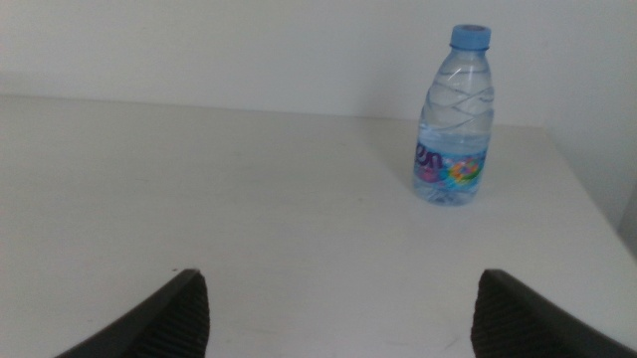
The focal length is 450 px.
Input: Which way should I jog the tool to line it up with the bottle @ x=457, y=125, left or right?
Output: right
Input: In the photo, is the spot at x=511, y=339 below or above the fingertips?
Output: below
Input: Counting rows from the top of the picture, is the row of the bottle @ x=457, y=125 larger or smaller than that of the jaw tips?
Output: smaller
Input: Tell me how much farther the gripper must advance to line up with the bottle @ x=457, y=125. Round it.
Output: approximately 11 in
